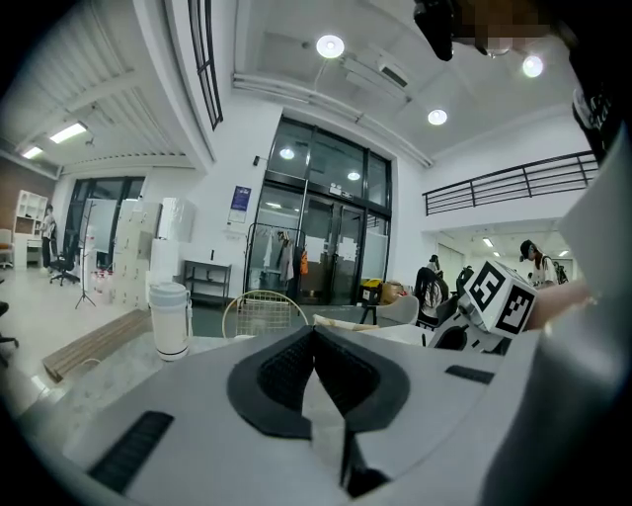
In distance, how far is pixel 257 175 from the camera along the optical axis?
252.0cm

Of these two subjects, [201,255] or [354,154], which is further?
[354,154]

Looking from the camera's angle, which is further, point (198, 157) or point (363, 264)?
point (363, 264)

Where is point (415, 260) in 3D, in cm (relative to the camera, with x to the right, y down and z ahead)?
(303.3, 17.1, 389.8)

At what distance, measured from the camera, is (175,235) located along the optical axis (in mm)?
1776

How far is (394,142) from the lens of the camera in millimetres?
3425

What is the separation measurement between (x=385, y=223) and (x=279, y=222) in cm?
292.5

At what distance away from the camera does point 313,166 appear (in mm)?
3241

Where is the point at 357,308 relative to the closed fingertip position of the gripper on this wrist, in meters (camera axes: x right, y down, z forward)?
(1.085, 1.248, 3.270)

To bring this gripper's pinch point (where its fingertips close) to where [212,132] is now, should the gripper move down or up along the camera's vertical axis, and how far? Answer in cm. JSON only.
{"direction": "up", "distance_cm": 200.2}

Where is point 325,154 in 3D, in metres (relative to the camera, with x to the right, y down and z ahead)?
(0.329, -2.526, 3.352)

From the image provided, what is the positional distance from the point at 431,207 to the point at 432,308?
390.0 centimetres

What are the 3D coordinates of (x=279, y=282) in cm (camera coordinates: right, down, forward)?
(-66.1, 56.3, 298.2)

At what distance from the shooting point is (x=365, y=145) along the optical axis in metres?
3.589

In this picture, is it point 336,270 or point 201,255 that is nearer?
point 201,255

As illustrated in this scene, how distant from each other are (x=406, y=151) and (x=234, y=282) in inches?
224.63

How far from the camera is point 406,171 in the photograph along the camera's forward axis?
12.438 feet

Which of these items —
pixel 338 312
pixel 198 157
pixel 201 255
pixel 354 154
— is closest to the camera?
pixel 198 157

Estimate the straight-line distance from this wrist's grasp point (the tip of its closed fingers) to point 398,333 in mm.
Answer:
732

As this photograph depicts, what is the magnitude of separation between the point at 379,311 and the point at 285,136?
3.971 meters

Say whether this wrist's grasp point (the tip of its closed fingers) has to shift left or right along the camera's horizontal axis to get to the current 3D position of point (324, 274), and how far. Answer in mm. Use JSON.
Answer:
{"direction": "right", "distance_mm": 264}

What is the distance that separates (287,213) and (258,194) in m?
0.728

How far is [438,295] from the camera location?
141.0cm

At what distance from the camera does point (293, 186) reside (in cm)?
300.7

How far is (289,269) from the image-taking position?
2.460m

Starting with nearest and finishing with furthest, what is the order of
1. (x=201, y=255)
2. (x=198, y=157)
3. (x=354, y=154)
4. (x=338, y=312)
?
(x=198, y=157) → (x=201, y=255) → (x=338, y=312) → (x=354, y=154)

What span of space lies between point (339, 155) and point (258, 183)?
234.5cm
